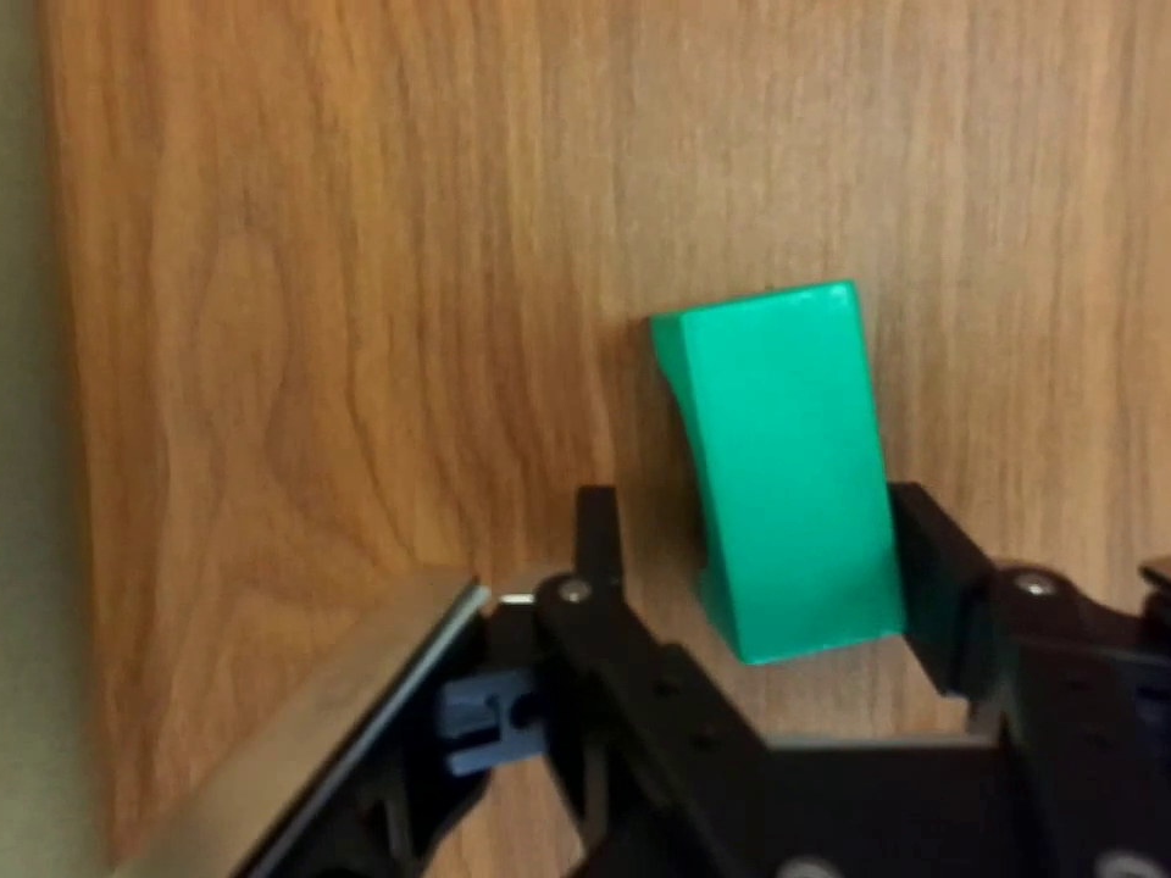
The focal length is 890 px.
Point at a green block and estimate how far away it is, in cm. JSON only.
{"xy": [791, 474], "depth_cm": 15.7}
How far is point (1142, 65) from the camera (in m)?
0.182
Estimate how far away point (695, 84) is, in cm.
17.4
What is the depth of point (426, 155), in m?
0.171
